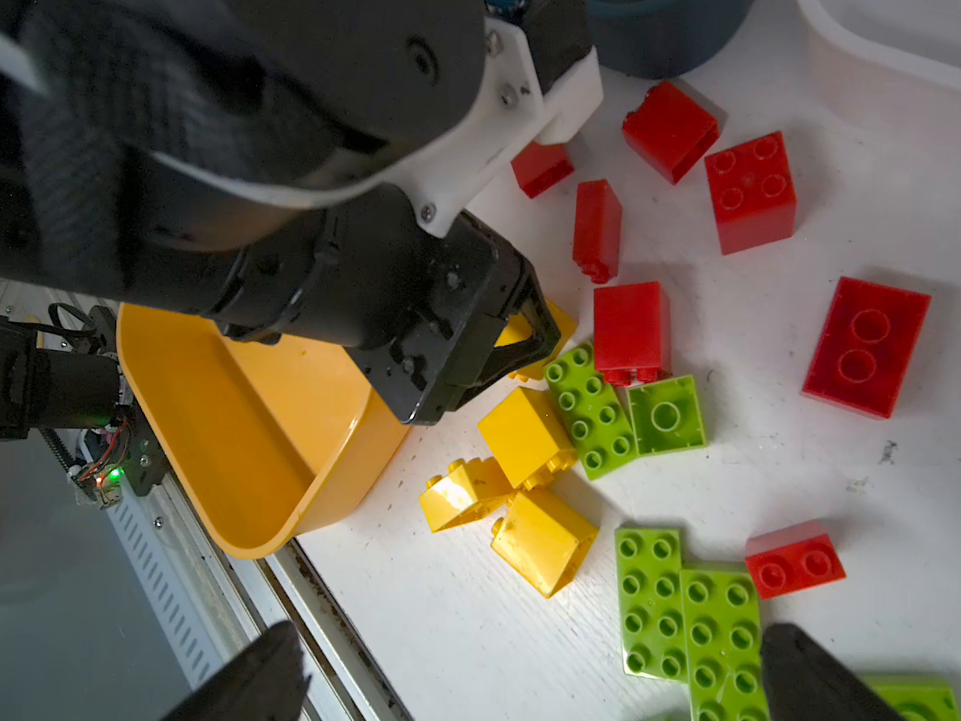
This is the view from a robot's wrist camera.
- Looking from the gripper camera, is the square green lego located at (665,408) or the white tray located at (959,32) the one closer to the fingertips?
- the square green lego
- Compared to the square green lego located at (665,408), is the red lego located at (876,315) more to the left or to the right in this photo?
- right
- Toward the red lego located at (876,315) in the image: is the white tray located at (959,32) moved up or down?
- down
